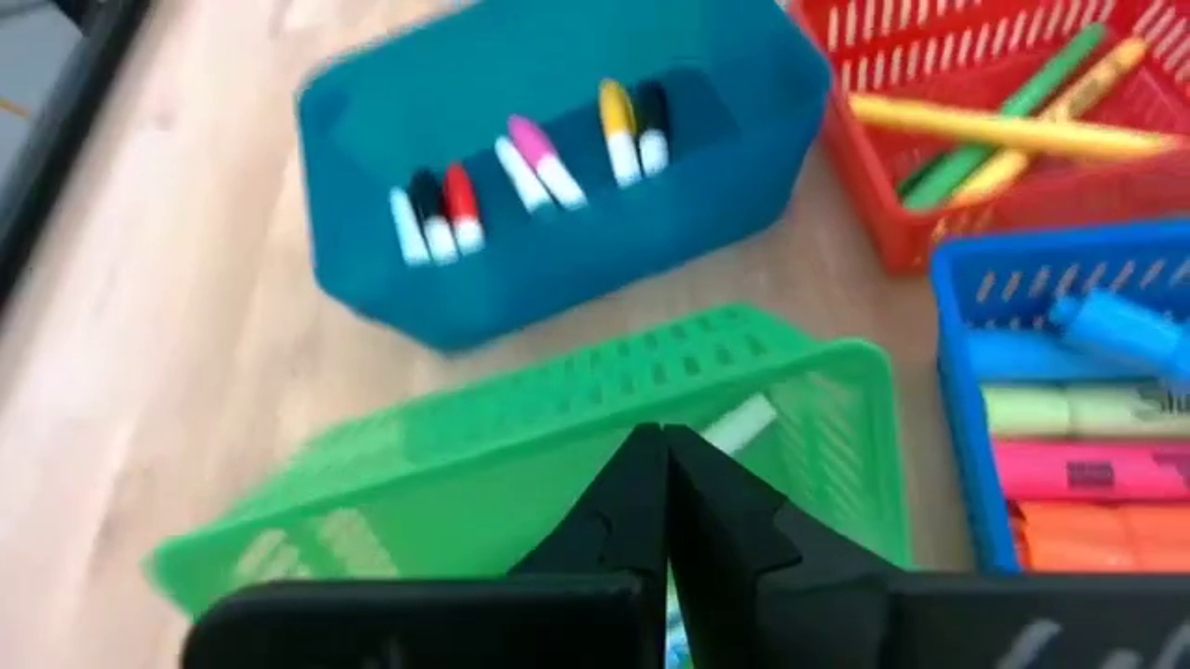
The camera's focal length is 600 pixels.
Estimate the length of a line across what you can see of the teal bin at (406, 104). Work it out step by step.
Physical span ≈ 18.5 cm
Edge pixels: (313, 239), (807, 42)
Apparent span = √((807 − 313)² + (239 − 42)²) = 532 px
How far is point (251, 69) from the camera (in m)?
0.377
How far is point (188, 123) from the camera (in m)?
0.368
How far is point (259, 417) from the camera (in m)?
0.263
